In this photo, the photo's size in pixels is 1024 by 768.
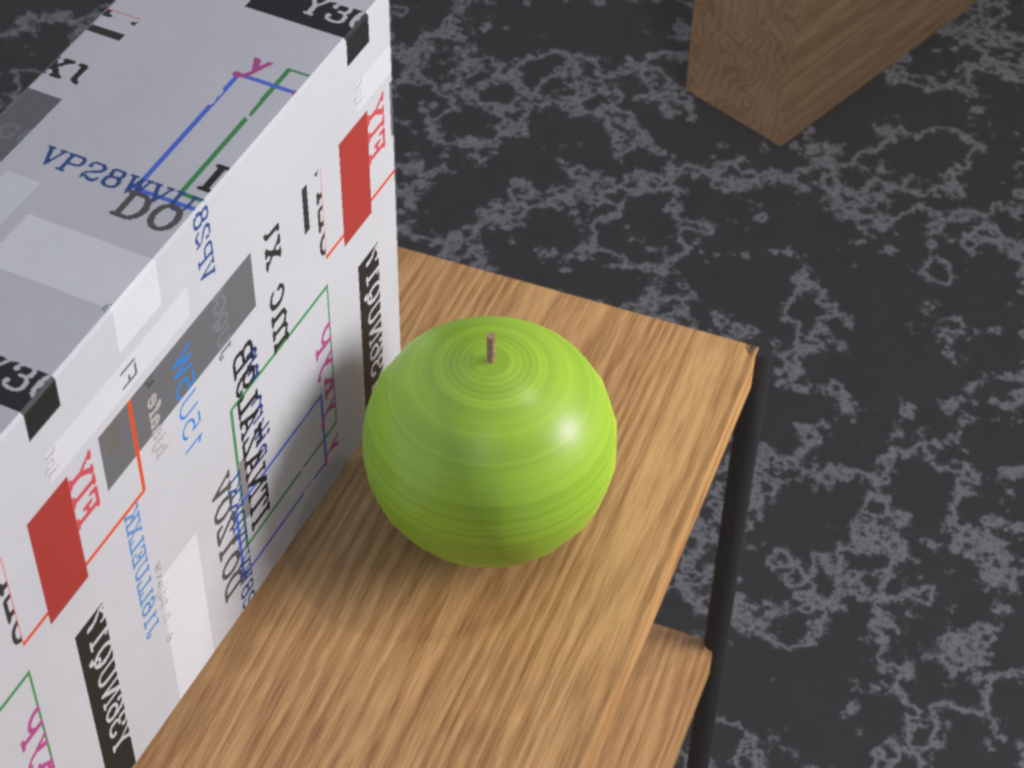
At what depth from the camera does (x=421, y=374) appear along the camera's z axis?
1.969ft

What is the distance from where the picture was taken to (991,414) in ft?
6.96

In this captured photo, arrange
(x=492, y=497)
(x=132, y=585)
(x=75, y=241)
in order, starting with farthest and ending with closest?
1. (x=492, y=497)
2. (x=132, y=585)
3. (x=75, y=241)

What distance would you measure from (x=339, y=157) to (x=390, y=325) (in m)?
0.09

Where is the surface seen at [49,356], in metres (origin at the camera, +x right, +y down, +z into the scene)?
(-0.104, -0.006, 0.475)

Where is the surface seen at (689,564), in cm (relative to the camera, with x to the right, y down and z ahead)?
(16.7, 17.0, 198.6)

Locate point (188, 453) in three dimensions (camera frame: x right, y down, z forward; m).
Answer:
(-0.084, 0.018, 0.550)

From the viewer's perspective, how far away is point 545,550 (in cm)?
61.2

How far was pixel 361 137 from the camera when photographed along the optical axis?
1.922ft

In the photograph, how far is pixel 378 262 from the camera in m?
0.63

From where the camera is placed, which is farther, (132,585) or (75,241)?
(132,585)

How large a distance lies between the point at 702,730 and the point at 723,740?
3.332 ft

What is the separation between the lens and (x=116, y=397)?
502 millimetres

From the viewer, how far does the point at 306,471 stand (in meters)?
0.63

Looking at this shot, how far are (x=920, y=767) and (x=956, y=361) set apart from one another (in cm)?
49.9

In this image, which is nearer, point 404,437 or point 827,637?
point 404,437

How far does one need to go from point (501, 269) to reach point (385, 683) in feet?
5.45

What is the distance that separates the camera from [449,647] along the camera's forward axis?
2.019 feet

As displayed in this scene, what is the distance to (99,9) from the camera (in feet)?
8.36

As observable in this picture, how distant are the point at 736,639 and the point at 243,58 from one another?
1443mm

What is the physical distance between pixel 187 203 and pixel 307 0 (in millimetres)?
84

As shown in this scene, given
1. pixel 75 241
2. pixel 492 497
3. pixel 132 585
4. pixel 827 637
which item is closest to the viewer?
pixel 75 241

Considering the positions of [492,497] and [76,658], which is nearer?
[76,658]
